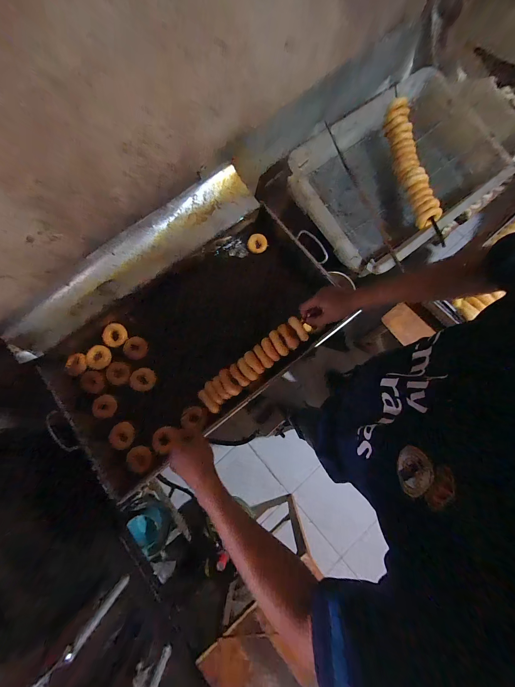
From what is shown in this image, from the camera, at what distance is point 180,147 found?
656 millimetres

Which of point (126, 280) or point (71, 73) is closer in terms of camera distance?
point (71, 73)

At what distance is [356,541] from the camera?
1346 millimetres

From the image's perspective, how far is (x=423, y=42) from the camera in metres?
0.81

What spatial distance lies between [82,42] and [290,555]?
88.6 cm

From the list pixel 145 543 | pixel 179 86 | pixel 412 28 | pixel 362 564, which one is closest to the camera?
pixel 179 86

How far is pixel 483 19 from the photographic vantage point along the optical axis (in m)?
0.78

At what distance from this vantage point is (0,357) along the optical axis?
28.86 inches

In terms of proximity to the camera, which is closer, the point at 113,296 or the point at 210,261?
the point at 113,296

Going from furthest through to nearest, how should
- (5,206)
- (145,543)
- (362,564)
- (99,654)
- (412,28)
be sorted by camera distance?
(362,564) → (145,543) → (412,28) → (99,654) → (5,206)

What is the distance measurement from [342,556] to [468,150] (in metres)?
1.85

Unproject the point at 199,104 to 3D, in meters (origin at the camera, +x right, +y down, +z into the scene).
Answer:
(-0.137, -0.566, 0.596)

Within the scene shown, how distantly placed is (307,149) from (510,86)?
0.99m

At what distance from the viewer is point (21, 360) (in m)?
0.70

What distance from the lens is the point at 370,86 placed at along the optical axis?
0.93m

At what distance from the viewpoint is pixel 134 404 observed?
82.5 centimetres

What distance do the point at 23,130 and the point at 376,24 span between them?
99.4cm

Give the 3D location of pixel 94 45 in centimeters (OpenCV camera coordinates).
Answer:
(-27.1, -49.5, 41.8)

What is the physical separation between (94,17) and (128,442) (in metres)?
0.91

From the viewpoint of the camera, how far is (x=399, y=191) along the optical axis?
2.783 feet

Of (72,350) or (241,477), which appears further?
(241,477)

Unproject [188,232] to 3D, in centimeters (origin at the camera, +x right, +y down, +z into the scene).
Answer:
(-22.2, -35.6, 80.6)

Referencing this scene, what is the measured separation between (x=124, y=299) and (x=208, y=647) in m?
1.11
